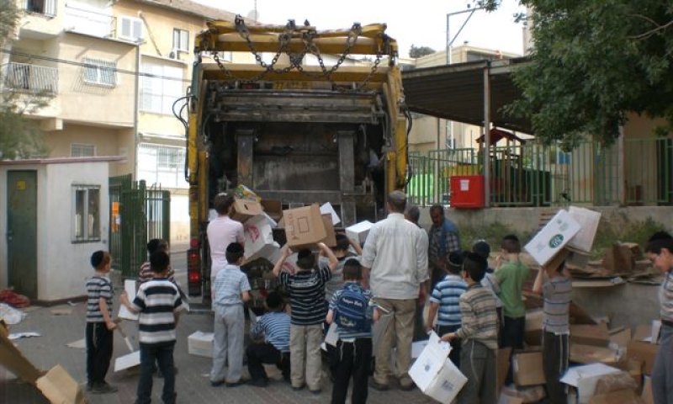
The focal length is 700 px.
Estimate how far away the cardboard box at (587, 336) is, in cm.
614.1
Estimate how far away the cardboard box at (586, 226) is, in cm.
560.9
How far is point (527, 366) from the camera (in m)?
5.80
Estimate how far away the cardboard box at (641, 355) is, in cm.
584.4
